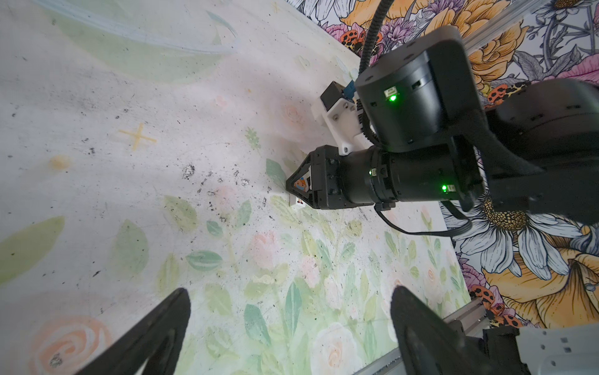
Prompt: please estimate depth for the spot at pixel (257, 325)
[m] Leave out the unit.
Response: 0.233

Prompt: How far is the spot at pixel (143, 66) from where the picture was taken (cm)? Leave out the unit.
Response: 25.4

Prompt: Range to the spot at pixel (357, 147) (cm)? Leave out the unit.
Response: 25.7

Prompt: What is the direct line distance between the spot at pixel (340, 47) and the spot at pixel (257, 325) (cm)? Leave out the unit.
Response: 66.8

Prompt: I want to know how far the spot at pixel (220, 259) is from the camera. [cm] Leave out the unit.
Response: 23.2

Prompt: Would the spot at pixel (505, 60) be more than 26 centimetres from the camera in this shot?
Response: Yes

